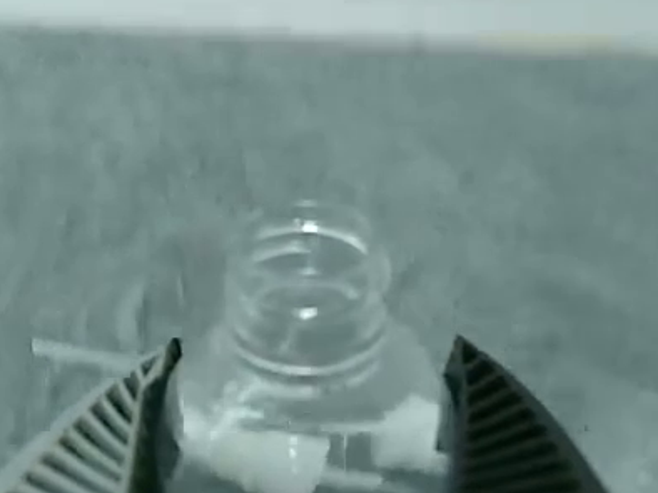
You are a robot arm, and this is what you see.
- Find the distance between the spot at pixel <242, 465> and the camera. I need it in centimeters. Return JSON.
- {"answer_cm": 11.6}
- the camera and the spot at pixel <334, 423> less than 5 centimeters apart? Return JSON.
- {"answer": false}
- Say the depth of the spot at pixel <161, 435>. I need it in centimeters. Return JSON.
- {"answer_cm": 11.1}
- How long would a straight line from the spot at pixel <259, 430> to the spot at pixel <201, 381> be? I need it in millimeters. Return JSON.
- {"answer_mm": 13}
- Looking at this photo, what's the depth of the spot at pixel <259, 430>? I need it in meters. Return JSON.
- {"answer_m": 0.118}
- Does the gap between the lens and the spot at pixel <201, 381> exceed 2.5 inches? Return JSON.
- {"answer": true}
